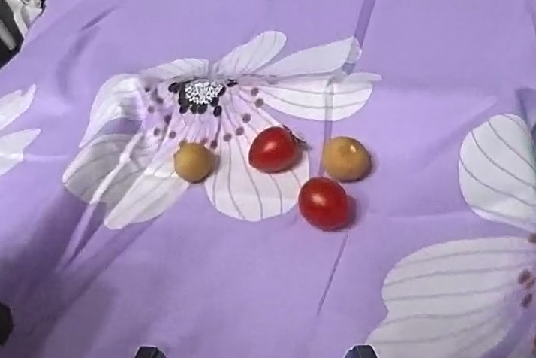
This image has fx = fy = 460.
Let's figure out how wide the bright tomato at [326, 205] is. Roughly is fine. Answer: 3 centimeters
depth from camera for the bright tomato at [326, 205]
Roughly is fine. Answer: 24 centimeters
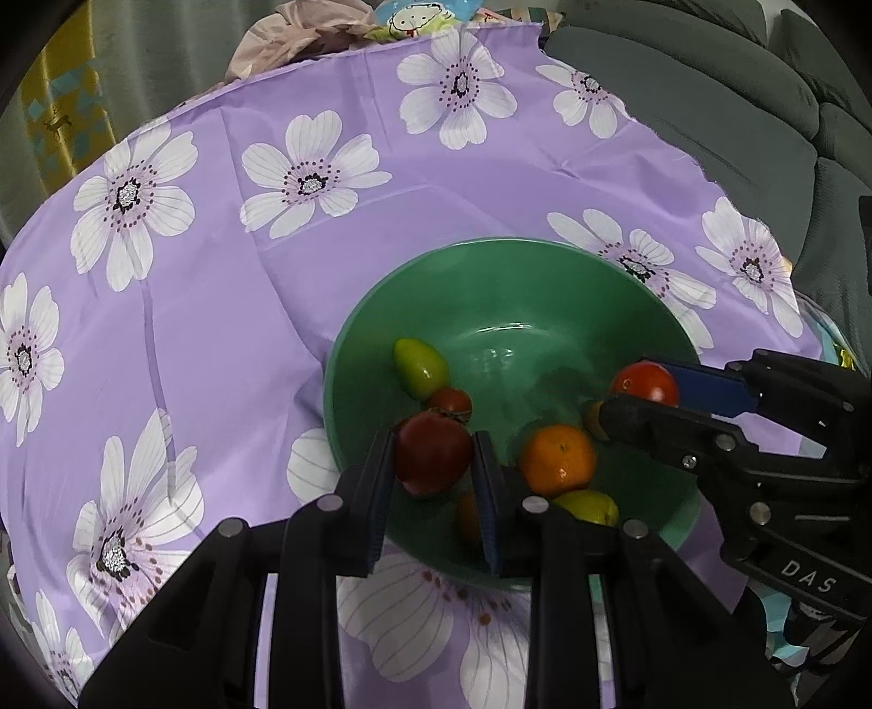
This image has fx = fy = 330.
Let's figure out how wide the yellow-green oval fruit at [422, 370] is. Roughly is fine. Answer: 3 centimeters
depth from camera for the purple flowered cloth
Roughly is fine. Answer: 32 centimeters
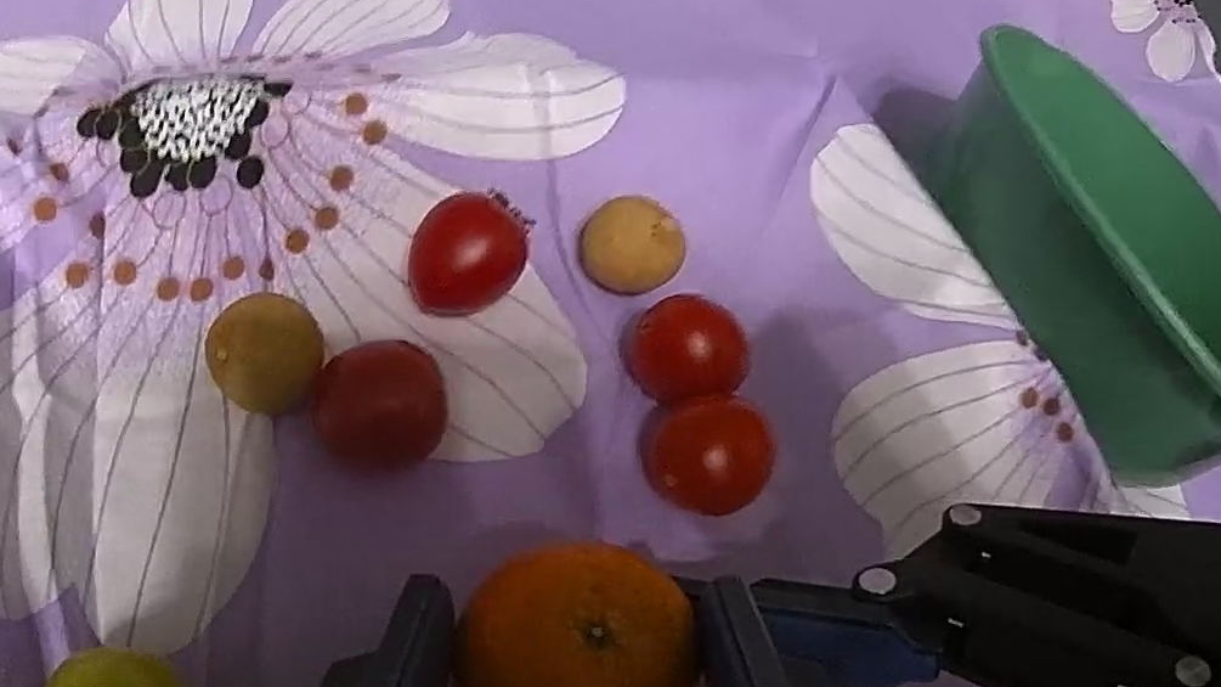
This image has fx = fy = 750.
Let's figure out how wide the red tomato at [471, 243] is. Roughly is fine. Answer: 3 centimeters
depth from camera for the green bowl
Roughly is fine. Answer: 17 centimeters
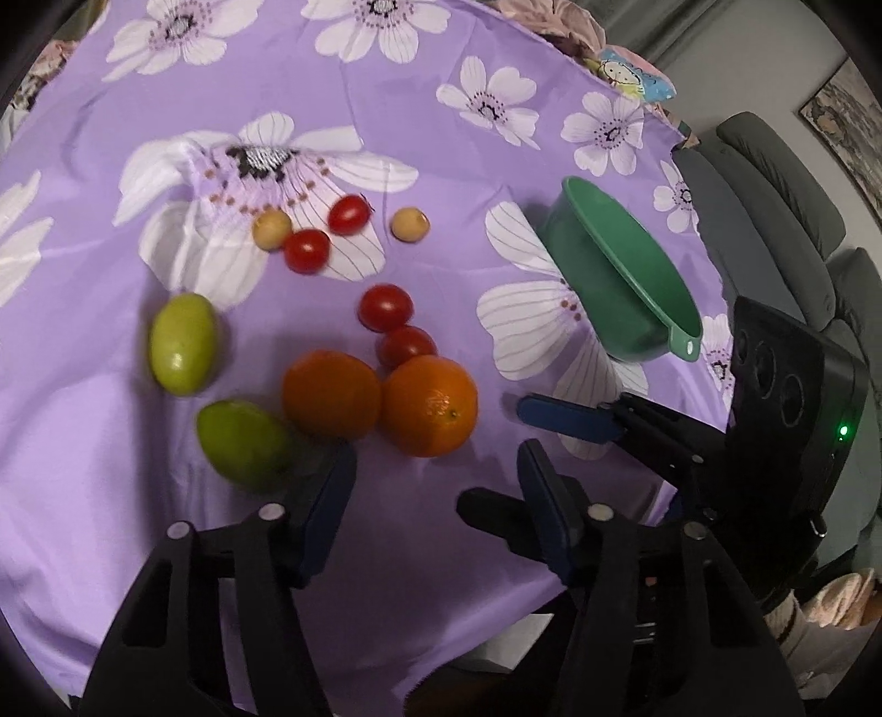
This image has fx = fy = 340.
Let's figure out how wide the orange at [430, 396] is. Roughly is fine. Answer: 4 centimeters
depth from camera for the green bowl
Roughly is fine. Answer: 21 centimeters
